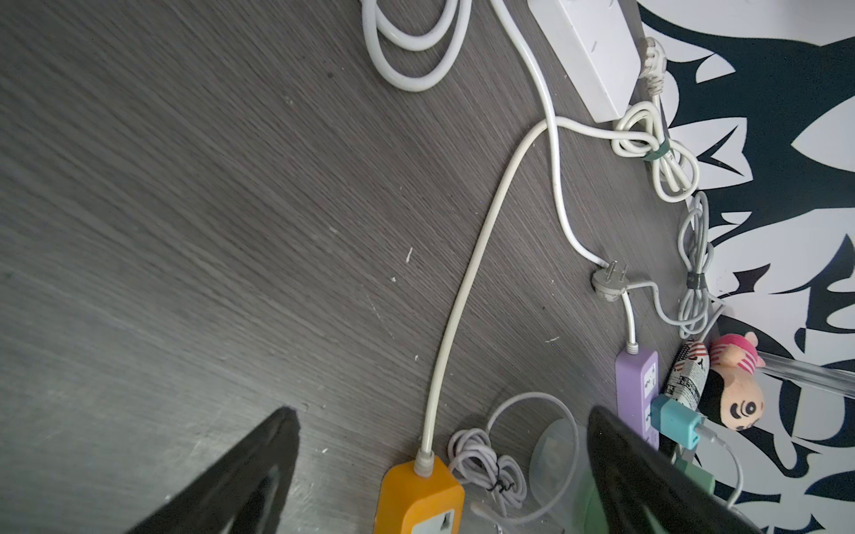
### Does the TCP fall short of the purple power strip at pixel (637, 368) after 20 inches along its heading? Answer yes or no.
no

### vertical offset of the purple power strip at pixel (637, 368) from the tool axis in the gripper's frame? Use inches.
7.5 down

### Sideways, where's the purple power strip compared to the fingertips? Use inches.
9.7 to the right

